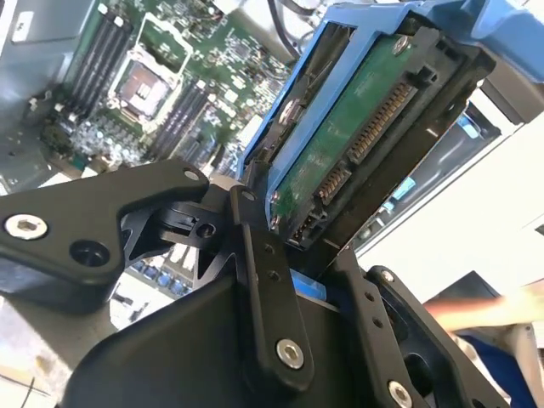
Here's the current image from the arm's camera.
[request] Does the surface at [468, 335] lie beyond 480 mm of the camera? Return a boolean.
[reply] True
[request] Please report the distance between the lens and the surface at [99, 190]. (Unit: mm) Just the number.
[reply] 83
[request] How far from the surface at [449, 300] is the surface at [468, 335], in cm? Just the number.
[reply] 17.2
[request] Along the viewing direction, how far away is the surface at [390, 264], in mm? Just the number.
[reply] 603
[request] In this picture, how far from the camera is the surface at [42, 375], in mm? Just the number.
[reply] 62
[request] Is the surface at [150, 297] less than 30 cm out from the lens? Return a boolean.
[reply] False
